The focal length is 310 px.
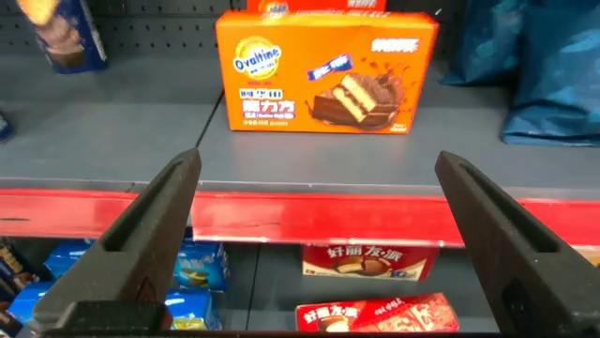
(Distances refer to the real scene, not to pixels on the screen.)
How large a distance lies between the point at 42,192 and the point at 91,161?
45mm

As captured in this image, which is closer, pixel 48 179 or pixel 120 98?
pixel 48 179

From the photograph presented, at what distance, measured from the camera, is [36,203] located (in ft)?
0.855

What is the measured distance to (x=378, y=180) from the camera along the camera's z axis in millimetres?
264

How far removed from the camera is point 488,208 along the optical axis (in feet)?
0.298

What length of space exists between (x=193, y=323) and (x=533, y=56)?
1.895ft

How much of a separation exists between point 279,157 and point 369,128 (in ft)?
0.332

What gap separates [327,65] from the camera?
0.284 meters

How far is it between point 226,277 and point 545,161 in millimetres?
576

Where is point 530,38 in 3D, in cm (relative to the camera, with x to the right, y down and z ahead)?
(25.2, -14.0, 33.0)

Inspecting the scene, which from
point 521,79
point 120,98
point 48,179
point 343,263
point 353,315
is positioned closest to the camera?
point 48,179

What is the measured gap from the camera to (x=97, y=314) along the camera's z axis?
59mm

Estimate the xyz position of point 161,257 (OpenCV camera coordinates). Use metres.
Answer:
(-0.039, 0.025, 0.086)

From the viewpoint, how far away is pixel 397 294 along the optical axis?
65.2 centimetres

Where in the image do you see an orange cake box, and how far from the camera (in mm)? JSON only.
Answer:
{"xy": [322, 69], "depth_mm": 287}

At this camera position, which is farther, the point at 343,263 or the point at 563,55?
the point at 343,263

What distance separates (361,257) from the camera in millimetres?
646

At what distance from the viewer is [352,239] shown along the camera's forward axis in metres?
0.270
